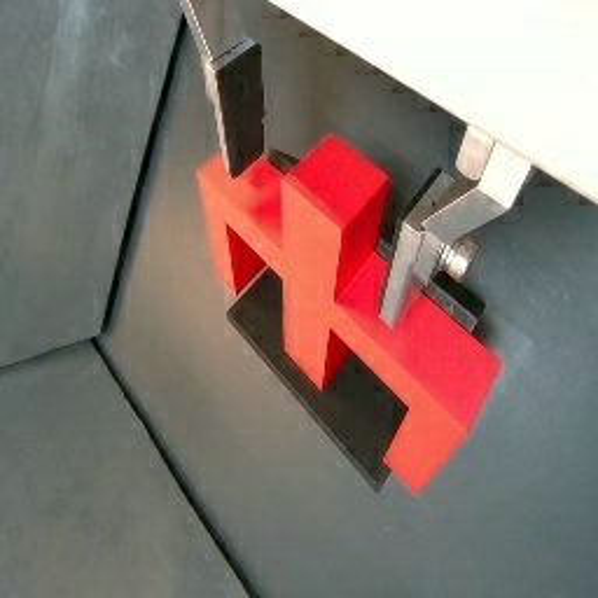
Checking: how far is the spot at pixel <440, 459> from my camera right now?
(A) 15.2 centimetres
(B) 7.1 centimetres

(A) 15.2 centimetres

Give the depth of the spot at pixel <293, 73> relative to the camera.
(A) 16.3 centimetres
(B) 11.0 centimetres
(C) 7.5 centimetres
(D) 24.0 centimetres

(D) 24.0 centimetres

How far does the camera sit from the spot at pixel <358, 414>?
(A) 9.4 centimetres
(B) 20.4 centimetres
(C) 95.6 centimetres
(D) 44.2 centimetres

(B) 20.4 centimetres

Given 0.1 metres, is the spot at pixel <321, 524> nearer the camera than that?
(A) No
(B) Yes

(A) No

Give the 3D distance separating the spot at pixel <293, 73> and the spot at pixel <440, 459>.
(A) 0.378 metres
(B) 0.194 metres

(B) 0.194 metres

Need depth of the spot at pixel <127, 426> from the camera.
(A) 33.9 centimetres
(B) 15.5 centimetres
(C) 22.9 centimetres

(A) 33.9 centimetres

